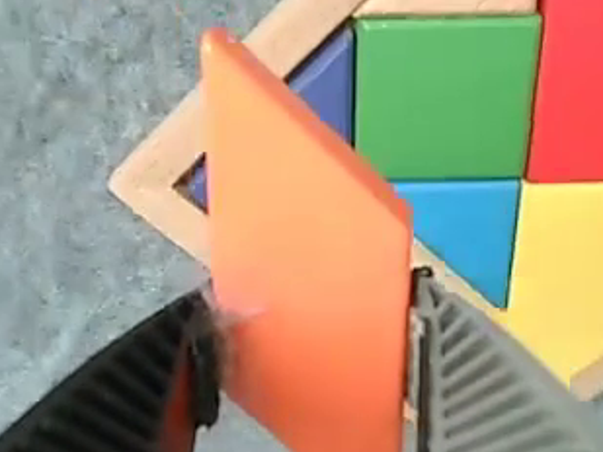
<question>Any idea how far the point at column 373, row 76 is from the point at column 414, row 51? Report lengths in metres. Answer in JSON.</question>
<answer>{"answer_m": 0.009}</answer>
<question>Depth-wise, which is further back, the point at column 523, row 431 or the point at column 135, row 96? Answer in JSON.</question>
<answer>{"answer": "point at column 135, row 96"}</answer>
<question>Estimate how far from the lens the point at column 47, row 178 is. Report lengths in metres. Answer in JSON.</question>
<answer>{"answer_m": 0.193}</answer>
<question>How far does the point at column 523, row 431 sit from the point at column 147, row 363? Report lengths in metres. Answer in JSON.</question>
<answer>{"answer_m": 0.046}</answer>
